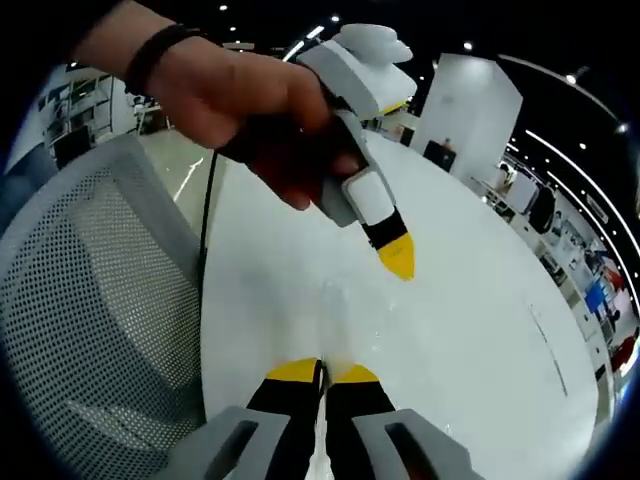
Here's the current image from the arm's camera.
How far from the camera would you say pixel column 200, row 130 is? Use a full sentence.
Along the camera's viewing axis, pixel column 200, row 130 is 9.4 cm out.

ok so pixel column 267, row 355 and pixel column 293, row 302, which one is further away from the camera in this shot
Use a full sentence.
As for pixel column 267, row 355 and pixel column 293, row 302, the farther away is pixel column 293, row 302.

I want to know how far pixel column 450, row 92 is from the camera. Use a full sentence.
The depth of pixel column 450, row 92 is 151.4 cm.

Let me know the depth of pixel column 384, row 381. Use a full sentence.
Pixel column 384, row 381 appears at a camera distance of 15.6 cm.

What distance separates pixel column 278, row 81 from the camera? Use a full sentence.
Relative to the camera, pixel column 278, row 81 sits at a depth of 8.5 cm.

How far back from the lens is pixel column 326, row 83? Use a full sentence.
The distance between the lens and pixel column 326, row 83 is 9.4 cm.

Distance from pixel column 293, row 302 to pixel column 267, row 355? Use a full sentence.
The 3D distance between pixel column 267, row 355 and pixel column 293, row 302 comes to 6.0 cm.

